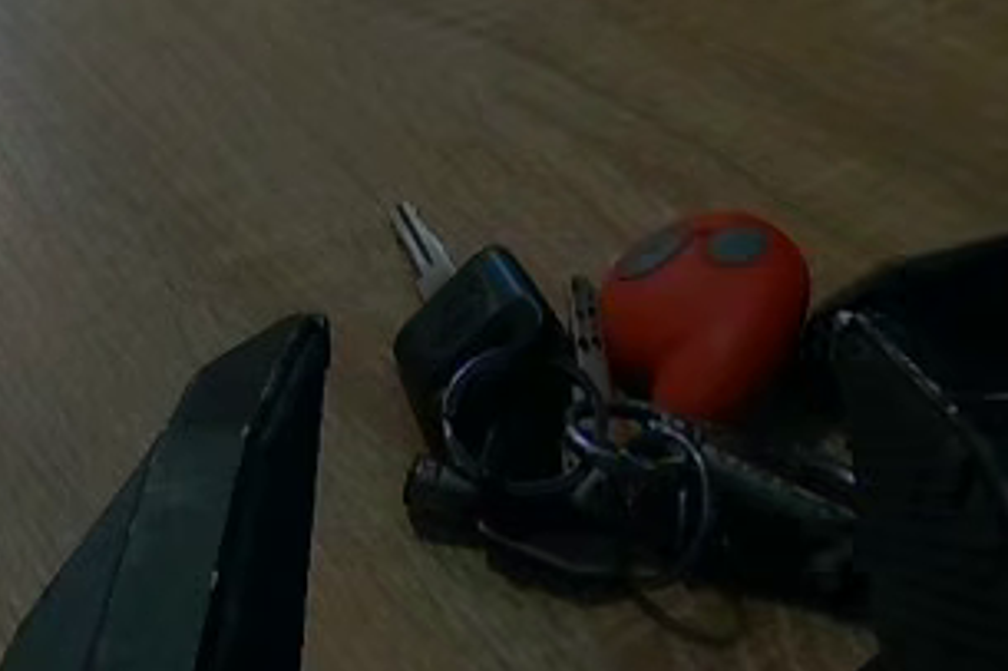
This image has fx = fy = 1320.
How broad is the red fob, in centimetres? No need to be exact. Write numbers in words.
Four centimetres.
